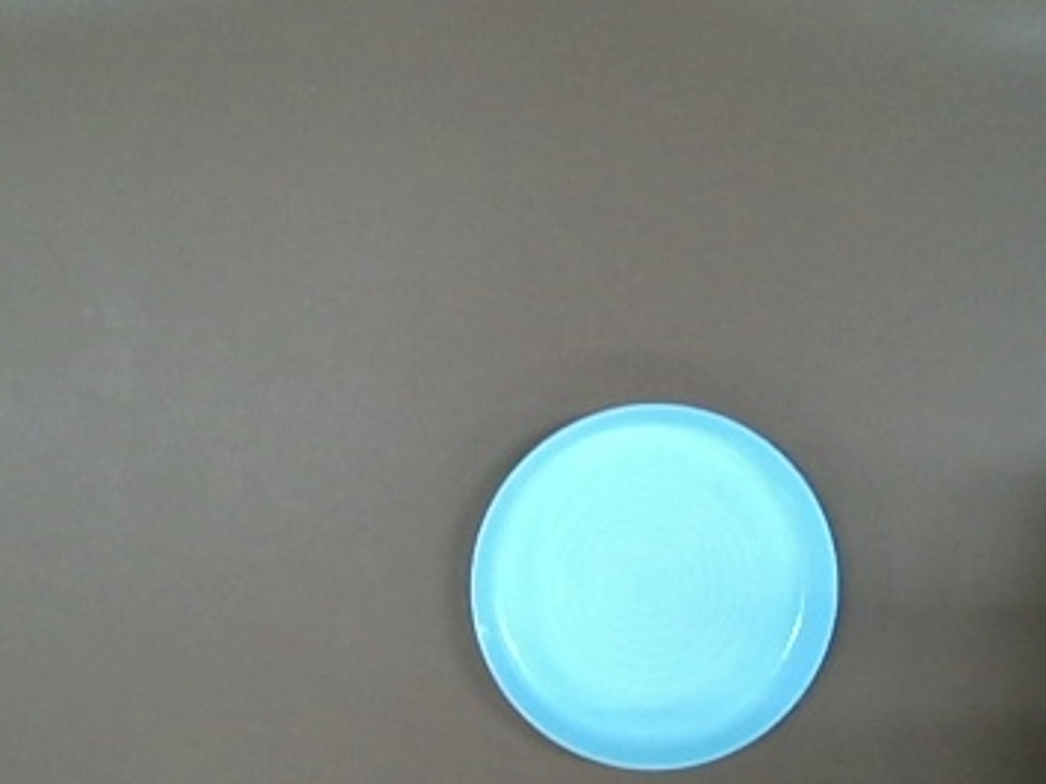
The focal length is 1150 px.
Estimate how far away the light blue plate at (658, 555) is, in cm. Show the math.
True size ≈ 18.5 cm
Opposite edges: (472, 586), (835, 586)
Size in pixels = 835 - 472 = 363 px
Depth = focal length · true size / size in pixels = 1150 · 18.5 / 363 = 58.6 cm
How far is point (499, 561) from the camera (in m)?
0.590
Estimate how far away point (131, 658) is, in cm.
60.5
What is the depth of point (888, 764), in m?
0.600
